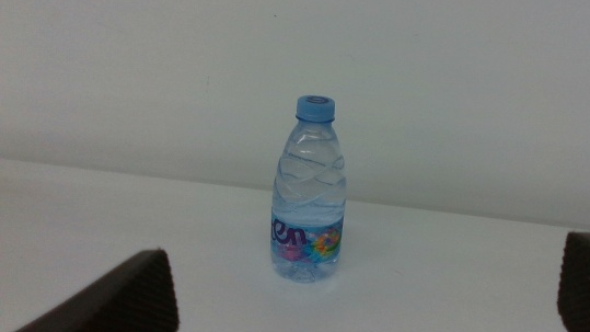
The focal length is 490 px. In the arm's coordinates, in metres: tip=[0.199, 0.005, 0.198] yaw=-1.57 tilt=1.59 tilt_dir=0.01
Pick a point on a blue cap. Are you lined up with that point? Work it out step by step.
Blue cap: at (314, 106)
Where the gripper would land, going straight down: below the image
Error right in the image ≈ -0.033 m
Error up in the image ≈ 0.284 m
Image right, in the arm's axes = (cos(yaw), sin(yaw)) = (cos(-1.57), sin(-1.57)) = (0.001, -1.000)
Image up, in the arm's axes = (-sin(yaw), cos(yaw)) = (1.000, 0.001)
Move = error right × image right + error up × image up = -0.033 × (0.001, -1.000) + 0.284 × (1.000, 0.001) = (0.284, 0.033) m
New position = tip + move = (0.199, 0.005) + (0.284, 0.033) = (0.483, 0.038) m
Distance to move = √(0.284² + 0.033²) = 0.286 m
Lined up (within 0.02 m)? 0.286 ≥ 0.02, so no
